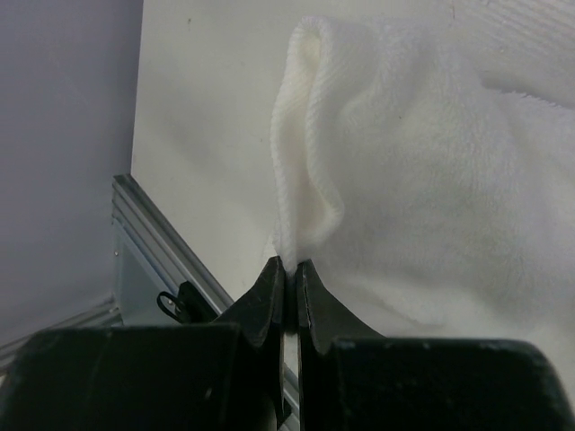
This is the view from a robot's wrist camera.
<question>Of the two, the point at (505, 104) and the point at (419, 264), which one is farther back?</question>
<answer>The point at (419, 264).</answer>
<question>Which is further into the scene, the point at (105, 202) or the point at (514, 297)?</question>
<answer>The point at (105, 202).</answer>
<question>How far is the point at (505, 104) to the point at (514, 297)? Report lengths in metres. A rough figure will do.</question>
<answer>0.10 m.</answer>
<question>Quick one: depth of the point at (498, 275)? Report lengths in metres. A rough figure will do.</question>
<answer>0.18 m.</answer>
<question>distance camera the point at (554, 272)
Report lengths in metres. A rough figure will do.</question>
<answer>0.17 m.</answer>
<question>camera to the point at (492, 81) distance pls
Report lengths in metres. A rough figure will do.</question>
<answer>0.17 m.</answer>
